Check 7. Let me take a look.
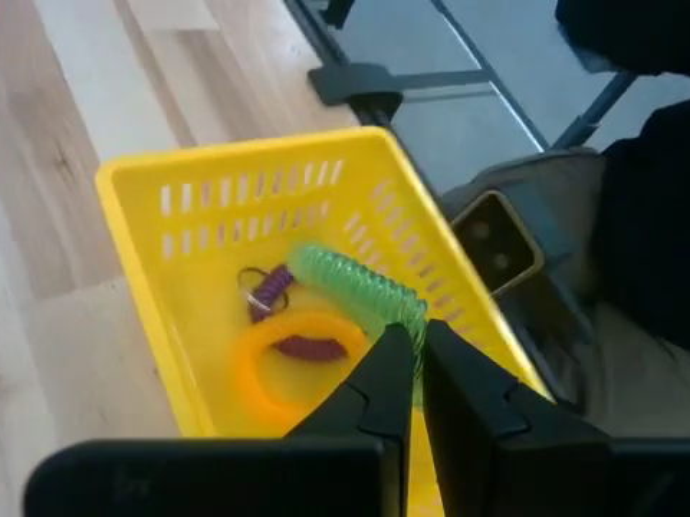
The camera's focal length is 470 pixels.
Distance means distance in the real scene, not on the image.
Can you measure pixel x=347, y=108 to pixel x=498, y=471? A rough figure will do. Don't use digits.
ten inches
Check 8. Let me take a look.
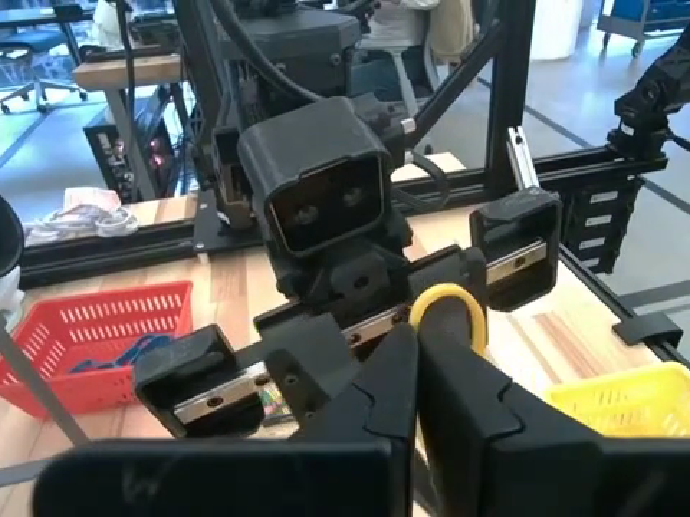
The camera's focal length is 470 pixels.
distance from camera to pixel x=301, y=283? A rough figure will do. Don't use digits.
seven inches
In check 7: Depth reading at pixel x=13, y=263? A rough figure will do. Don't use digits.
seven inches
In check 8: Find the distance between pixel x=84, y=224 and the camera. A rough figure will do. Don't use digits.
twenty-five inches
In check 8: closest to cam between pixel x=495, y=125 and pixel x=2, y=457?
pixel x=2, y=457
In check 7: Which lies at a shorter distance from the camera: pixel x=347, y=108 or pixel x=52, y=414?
pixel x=52, y=414
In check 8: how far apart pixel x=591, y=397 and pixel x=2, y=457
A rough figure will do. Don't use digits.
nineteen inches
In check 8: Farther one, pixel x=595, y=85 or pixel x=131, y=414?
pixel x=595, y=85
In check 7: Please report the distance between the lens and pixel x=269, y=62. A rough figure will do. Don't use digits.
eleven inches
